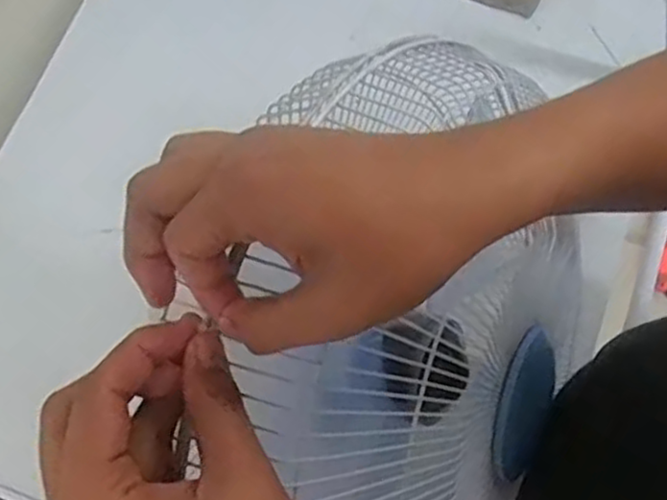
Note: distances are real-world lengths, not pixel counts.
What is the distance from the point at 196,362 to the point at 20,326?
65.1cm

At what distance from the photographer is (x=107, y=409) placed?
27.2 cm

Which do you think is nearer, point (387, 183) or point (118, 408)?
point (387, 183)

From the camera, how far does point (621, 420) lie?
0.483 metres

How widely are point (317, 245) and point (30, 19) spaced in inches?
31.98

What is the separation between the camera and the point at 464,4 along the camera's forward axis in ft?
2.636

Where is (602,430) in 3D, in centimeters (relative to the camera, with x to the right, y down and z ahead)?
(18.9, 12.7, 48.9)

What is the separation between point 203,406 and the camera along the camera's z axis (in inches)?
11.12

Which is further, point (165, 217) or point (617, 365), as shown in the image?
point (617, 365)

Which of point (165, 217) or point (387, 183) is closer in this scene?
point (387, 183)

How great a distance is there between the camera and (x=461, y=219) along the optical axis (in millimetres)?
253

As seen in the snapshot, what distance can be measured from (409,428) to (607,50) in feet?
1.698

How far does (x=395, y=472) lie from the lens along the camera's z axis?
484 millimetres

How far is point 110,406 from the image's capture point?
273mm

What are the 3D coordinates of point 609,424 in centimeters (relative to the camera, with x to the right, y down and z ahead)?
(19.4, 12.3, 48.7)

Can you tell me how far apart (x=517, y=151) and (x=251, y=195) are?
10.2cm

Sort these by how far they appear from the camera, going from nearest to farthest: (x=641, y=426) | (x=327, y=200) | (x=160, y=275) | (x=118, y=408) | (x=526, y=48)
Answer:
1. (x=327, y=200)
2. (x=118, y=408)
3. (x=160, y=275)
4. (x=641, y=426)
5. (x=526, y=48)

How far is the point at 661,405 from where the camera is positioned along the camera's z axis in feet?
1.539

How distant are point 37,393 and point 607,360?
2.076ft

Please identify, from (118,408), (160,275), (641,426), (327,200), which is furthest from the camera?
(641,426)

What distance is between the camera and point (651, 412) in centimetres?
47.3

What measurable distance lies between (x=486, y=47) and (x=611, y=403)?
45.6 centimetres

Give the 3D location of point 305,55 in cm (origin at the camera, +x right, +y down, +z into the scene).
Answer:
(-3.1, -23.4, 86.8)
